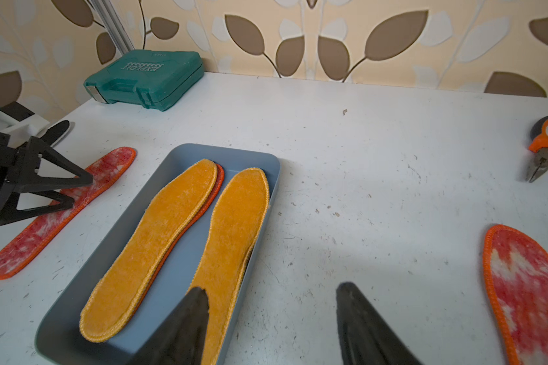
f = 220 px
[INFO] finger-to-orange edging gap (centimetres): 26.9
[INFO] TCP lateral offset to the yellow insoles (centimetres; count right as positive): -15.2
[INFO] the storage box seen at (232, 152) distance (gripper tips) (centimetres): 26.9
[INFO] forward reach from the jaw tips to the yellow insoles (centimetres): 15.6
